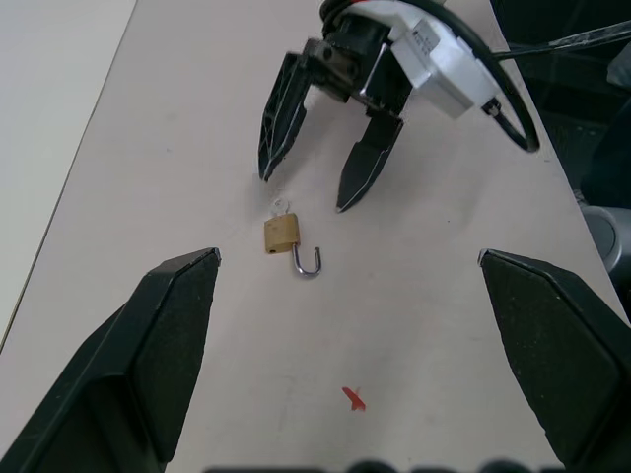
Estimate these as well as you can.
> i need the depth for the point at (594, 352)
6.4 centimetres, roughly.
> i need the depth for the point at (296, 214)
26.7 centimetres, roughly.
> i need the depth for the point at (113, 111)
33.4 centimetres, roughly.
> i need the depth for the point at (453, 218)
25.9 centimetres, roughly.
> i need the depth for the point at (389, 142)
25.1 centimetres, roughly.
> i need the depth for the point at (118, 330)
6.5 centimetres, roughly.
